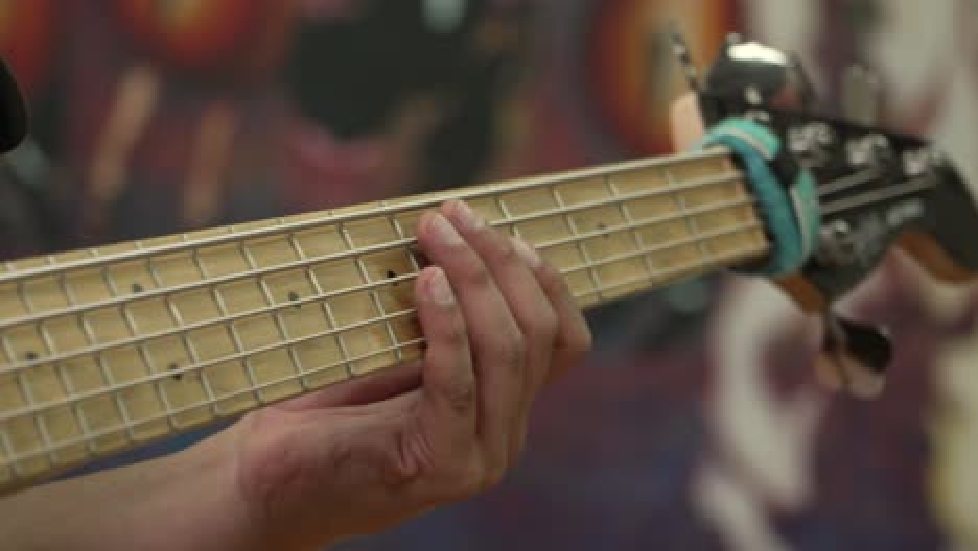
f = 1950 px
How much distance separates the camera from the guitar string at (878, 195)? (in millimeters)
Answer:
923 millimeters
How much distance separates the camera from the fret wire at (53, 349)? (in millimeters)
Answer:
656 millimeters
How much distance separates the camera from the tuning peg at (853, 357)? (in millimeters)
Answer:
929 millimeters
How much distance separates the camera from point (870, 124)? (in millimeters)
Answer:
940 millimeters
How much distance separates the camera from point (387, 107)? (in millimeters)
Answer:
1186 millimeters
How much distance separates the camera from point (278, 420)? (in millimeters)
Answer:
809 millimeters
